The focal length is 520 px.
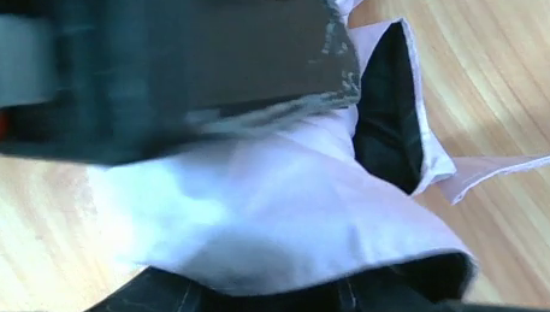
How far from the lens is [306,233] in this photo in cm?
9.5

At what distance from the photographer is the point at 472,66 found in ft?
0.536

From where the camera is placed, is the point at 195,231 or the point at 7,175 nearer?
the point at 195,231

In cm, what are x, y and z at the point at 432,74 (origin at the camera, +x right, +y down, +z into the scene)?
(5.0, -2.6, 16.4)

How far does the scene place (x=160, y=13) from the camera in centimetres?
5.9

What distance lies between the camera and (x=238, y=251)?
0.310ft

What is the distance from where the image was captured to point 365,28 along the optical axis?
6.24 inches

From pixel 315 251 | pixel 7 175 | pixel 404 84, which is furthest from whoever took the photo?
pixel 7 175

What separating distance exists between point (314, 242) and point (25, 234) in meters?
0.123

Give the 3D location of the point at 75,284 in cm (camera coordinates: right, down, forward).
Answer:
(-6.8, 4.4, 17.4)

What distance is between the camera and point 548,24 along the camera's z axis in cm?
16.1

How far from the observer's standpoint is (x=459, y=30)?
0.163 meters

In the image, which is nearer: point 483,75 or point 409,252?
point 409,252

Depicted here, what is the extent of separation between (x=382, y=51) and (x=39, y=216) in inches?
4.92

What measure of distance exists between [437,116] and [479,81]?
1.7cm

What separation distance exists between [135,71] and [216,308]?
0.043m

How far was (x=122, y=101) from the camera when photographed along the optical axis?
5.8 centimetres

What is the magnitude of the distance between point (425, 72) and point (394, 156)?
0.031 metres

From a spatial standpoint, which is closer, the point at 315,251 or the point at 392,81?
the point at 315,251

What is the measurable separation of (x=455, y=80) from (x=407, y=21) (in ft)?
0.079

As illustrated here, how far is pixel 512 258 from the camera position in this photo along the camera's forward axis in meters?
0.164

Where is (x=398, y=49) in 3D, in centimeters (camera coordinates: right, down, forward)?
(3.7, -3.2, 15.5)

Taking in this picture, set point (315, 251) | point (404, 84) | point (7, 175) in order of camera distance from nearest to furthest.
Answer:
point (315, 251), point (404, 84), point (7, 175)
